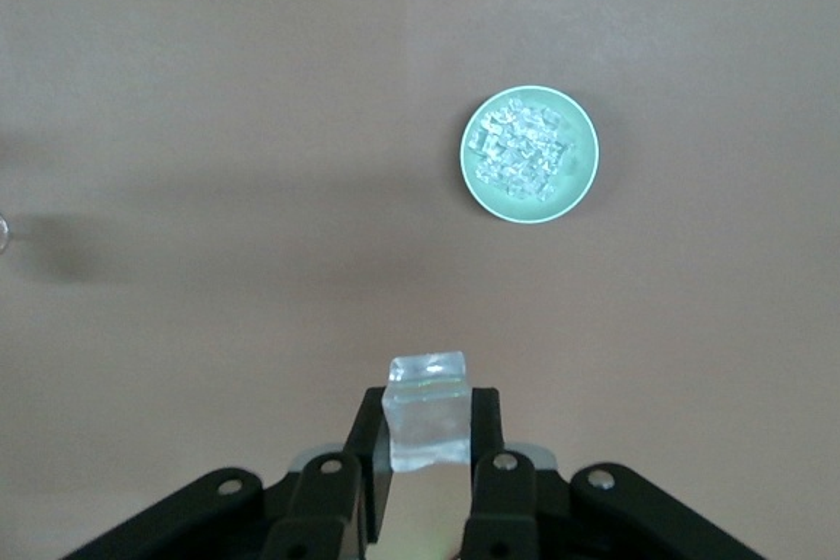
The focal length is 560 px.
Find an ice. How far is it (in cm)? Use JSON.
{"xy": [427, 393], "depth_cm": 14.5}
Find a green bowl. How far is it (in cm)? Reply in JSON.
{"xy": [573, 181], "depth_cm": 57.0}
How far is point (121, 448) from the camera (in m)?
0.689
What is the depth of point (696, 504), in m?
0.687
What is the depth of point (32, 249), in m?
0.636
